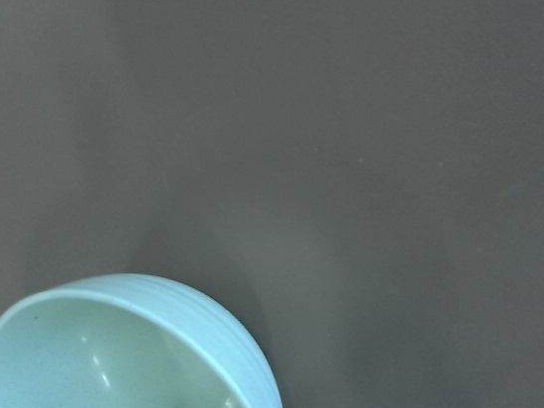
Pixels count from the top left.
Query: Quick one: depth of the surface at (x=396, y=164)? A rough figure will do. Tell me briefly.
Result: Around 17 cm.
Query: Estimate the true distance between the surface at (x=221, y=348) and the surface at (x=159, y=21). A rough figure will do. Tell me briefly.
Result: Close to 13 cm.
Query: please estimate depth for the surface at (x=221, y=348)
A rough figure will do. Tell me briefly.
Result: I'd estimate 17 cm.
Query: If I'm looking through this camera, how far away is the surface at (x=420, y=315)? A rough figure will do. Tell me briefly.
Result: Around 18 cm.
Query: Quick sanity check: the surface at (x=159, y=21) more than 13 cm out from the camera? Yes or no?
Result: Yes.
